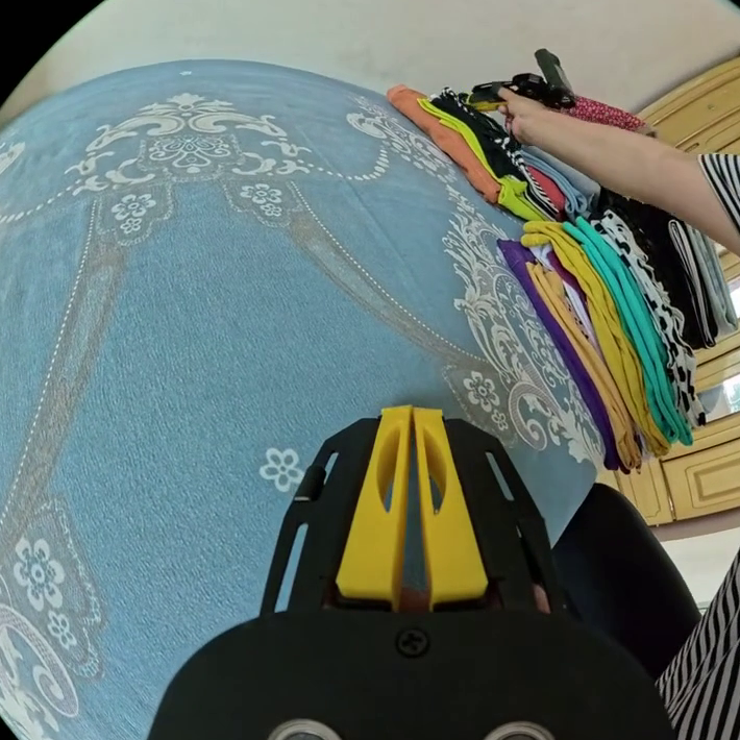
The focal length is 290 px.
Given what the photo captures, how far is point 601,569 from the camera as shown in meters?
0.226

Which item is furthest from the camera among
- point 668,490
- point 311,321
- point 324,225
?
point 668,490

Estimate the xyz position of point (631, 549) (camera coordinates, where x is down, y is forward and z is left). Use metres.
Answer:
(0.223, 0.231, -0.338)

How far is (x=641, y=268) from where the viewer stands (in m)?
0.342

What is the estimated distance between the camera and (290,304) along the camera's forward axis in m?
0.237

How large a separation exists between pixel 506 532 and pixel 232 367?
18.9 cm

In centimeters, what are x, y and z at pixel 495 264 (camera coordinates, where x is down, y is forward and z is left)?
(-18.1, 44.6, -19.9)

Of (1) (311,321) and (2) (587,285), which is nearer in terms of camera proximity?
(1) (311,321)

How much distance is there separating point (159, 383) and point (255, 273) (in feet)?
0.384

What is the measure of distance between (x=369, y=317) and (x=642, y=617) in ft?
1.587

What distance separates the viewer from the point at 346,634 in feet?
0.136

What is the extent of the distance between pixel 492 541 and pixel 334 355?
188 mm

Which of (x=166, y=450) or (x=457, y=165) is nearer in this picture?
(x=166, y=450)

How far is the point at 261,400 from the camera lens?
0.191 metres

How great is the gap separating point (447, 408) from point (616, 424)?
0.342 metres

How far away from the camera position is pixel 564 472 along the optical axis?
11.28 inches

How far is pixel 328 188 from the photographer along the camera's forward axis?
34.1 cm

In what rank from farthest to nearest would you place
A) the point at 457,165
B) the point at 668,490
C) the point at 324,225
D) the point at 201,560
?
the point at 668,490 → the point at 457,165 → the point at 324,225 → the point at 201,560

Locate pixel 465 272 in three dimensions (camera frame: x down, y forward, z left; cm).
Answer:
(-13.7, 38.3, -12.6)

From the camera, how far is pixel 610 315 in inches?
14.95

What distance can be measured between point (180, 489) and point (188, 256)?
0.181 meters

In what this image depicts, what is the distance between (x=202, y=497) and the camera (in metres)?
0.148

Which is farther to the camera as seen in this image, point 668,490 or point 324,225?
point 668,490
